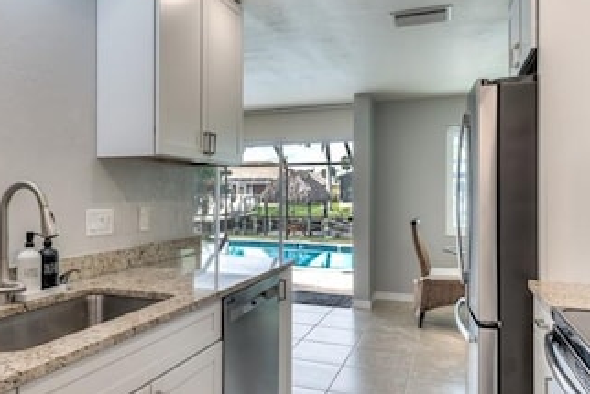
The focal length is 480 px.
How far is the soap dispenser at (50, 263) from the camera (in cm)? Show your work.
Opposite edges: (48, 237), (51, 288)
Actual size ≈ 18.5 cm
Size in pixels = sqrt((51 - 48)^2 + (288 - 237)^2) = 51 px
Depth = focal length * actual size / size in pixels = 480 * 18.5 / 51 = 174.1 cm
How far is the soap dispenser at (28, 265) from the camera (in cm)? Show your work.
Opposite edges: (28, 231), (28, 292)
Actual size ≈ 21.5 cm
Size in pixels = 292 - 231 = 61 px
Depth = focal length * actual size / size in pixels = 480 * 21.5 / 61 = 169.2 cm
